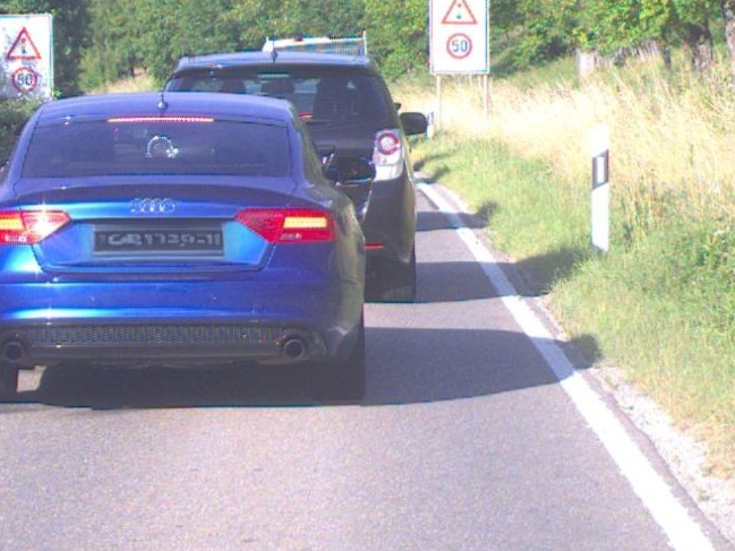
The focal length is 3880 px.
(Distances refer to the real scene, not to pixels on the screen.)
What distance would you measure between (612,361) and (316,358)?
3842 millimetres

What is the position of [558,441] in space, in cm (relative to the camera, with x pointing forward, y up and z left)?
(1568, -66, -77)

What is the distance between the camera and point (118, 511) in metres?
13.3

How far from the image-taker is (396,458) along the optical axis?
49.3 feet

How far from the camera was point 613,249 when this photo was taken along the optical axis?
29027 mm

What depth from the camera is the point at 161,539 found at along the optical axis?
12526mm

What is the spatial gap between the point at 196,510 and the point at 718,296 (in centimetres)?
910

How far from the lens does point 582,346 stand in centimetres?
2074

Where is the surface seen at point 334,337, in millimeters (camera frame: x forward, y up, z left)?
(16439, -259, 140)

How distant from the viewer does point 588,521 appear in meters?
13.0

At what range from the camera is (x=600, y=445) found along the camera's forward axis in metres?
15.5

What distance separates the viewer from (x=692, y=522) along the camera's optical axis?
13.0 m

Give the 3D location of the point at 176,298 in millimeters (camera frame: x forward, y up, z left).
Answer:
(16372, -92, 806)

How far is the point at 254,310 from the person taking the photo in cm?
1642
